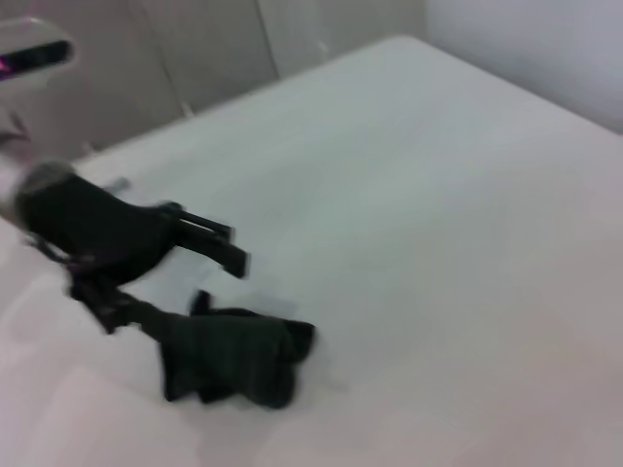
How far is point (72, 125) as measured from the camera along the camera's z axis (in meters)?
1.72

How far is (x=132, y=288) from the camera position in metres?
0.50

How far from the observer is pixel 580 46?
59.0 centimetres

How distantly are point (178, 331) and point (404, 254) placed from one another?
18.1 centimetres

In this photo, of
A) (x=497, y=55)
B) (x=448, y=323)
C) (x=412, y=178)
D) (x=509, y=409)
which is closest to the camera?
(x=509, y=409)

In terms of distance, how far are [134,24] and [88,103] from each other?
26.2cm

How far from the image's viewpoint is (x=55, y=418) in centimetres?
41.2

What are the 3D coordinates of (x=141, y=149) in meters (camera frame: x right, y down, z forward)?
(-0.202, -0.099, 0.679)

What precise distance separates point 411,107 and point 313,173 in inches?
5.52

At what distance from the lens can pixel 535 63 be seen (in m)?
0.66

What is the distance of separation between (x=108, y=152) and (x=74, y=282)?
37.5 centimetres

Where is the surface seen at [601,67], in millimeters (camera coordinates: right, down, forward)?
(275, -163, 578)

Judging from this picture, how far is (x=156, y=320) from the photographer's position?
371mm

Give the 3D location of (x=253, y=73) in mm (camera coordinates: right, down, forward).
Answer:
(-204, -512, 1869)

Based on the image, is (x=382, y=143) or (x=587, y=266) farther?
(x=382, y=143)

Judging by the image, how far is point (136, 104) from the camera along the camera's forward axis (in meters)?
1.77

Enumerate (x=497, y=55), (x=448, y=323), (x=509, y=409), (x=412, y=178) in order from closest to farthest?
(x=509, y=409), (x=448, y=323), (x=412, y=178), (x=497, y=55)

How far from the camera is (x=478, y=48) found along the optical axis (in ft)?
2.41

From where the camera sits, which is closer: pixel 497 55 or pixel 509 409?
pixel 509 409

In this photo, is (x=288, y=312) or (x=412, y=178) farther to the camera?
(x=412, y=178)

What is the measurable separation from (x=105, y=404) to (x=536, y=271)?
318 mm

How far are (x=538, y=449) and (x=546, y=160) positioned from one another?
276 millimetres

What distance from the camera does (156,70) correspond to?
69.03 inches
